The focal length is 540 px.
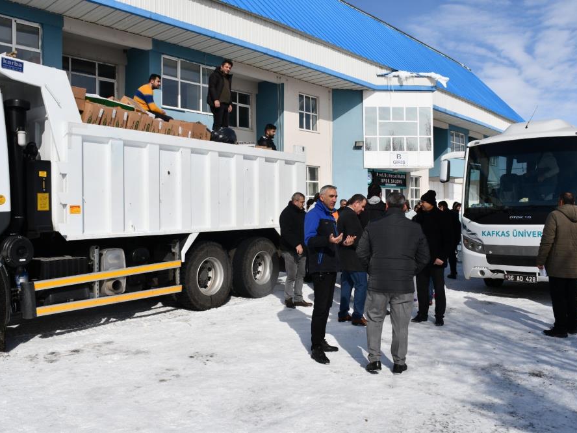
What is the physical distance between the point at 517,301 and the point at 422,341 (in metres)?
3.69

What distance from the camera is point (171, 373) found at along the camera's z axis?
5.37m

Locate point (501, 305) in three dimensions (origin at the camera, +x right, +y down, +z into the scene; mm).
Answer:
(3558, 1493, 8923)

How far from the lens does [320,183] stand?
70.0ft

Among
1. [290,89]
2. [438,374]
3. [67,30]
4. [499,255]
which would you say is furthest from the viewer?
[290,89]

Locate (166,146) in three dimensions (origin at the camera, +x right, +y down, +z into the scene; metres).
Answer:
(-1.75, -1.00, 7.72)

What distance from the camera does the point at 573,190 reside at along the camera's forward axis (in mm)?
8959

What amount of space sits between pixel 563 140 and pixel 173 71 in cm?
1050

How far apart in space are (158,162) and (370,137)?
1604cm

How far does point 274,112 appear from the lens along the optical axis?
18.9 m

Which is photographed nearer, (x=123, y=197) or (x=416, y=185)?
(x=123, y=197)

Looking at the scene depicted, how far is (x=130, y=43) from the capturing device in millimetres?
14260

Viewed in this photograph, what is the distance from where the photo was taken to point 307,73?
18992 mm

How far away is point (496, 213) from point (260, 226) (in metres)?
4.18

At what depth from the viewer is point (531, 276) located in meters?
8.95

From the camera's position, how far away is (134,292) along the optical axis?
7.42 meters

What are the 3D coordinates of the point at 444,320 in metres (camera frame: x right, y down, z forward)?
(2.28, 1.51, 7.80)

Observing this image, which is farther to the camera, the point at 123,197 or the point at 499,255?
the point at 499,255

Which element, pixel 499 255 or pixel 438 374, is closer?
pixel 438 374

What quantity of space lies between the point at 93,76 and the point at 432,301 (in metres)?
10.7

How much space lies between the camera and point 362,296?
743 cm

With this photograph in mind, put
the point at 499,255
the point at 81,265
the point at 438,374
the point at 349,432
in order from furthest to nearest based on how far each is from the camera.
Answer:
the point at 499,255 → the point at 81,265 → the point at 438,374 → the point at 349,432

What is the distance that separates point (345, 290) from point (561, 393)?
3.41m
